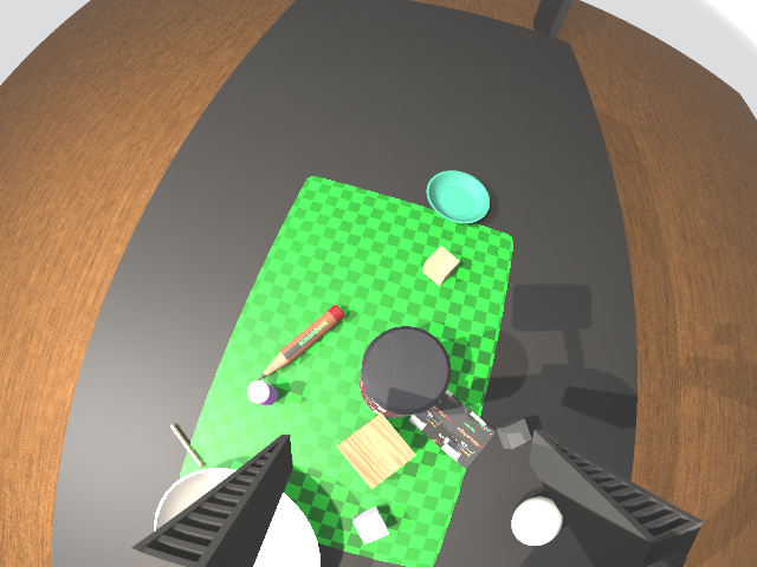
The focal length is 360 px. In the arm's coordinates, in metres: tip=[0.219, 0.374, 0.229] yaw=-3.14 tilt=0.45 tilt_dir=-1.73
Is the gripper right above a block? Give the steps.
Block: at (376, 450)
Where the gripper would land: (383, 440)
Gap right in the picture ≈ -0.006 m
Gap up in the picture ≈ -0.009 m
Picture right, in the arm's axes = (cos(yaw), sin(yaw)) = (cos(-3.14), sin(-3.14)) = (-1.000, -0.002)
Picture up, in the arm's axes = (-sin(yaw), cos(yaw)) = (0.002, -1.000)
Move = gap right · picture right + gap up · picture up = -0.006 · (-1.000, -0.002) + (-0.009) · (0.002, -1.000) = (0.006, 0.009) m
Goal = tip + move = (0.219, 0.374) + (0.006, 0.009) = (0.225, 0.383) m
Length of the move = √(0.006² + 0.009²) = 0.011 m
Lined up (within 0.02 m)? 0.011 < 0.02, so yes
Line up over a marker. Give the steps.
Marker: at (305, 339)
Where the gripper would land: (383, 440)
Gap right in the picture ≈ -0.082 m
Gap up in the picture ≈ 0.103 m
Picture right, in the arm's axes = (cos(yaw), sin(yaw)) = (cos(-3.14), sin(-3.14)) = (-1.000, -0.002)
Picture up, in the arm's axes = (-sin(yaw), cos(yaw)) = (0.002, -1.000)
Move = gap right · picture right + gap up · picture up = -0.082 · (-1.000, -0.002) + 0.103 · (0.002, -1.000) = (0.082, -0.103) m
Goal = tip + move = (0.219, 0.374) + (0.082, -0.103) = (0.301, 0.271) m
Length of the move = √(0.082² + (-0.103)²) = 0.132 m
Lined up to begin with (within 0.02 m)? 0.132 ≥ 0.02, so no
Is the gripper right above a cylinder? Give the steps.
Cylinder: at (261, 393)
Where the gripper would land: (383, 440)
Gap right in the picture ≈ -0.119 m
Gap up in the picture ≈ 0.040 m
Picture right, in the arm's axes = (cos(yaw), sin(yaw)) = (cos(-3.14), sin(-3.14)) = (-1.000, -0.002)
Picture up, in the arm's axes = (-sin(yaw), cos(yaw)) = (0.002, -1.000)
Move = gap right · picture right + gap up · picture up = -0.119 · (-1.000, -0.002) + 0.040 · (0.002, -1.000) = (0.119, -0.040) m
Goal = tip + move = (0.219, 0.374) + (0.119, -0.040) = (0.338, 0.334) m
Length of the move = √(0.119² + (-0.040)²) = 0.126 m
Lined up (within 0.02 m)? 0.126 ≥ 0.02, so no
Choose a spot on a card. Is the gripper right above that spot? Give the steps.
Card: at (454, 429)
Where the gripper would land: (383, 440)
Gap right in the picture ≈ 0.082 m
Gap up in the picture ≈ 0.009 m
Picture right, in the arm's axes = (cos(yaw), sin(yaw)) = (cos(-3.14), sin(-3.14)) = (-1.000, -0.002)
Picture up, in the arm's axes = (-sin(yaw), cos(yaw)) = (0.002, -1.000)
Move = gap right · picture right + gap up · picture up = 0.082 · (-1.000, -0.002) + 0.009 · (0.002, -1.000) = (-0.082, -0.009) m
Goal = tip + move = (0.219, 0.374) + (-0.082, -0.009) = (0.137, 0.365) m
Length of the move = √((-0.082)² + (-0.009)²) = 0.082 m
Lined up (within 0.02 m)? 0.082 ≥ 0.02, so no
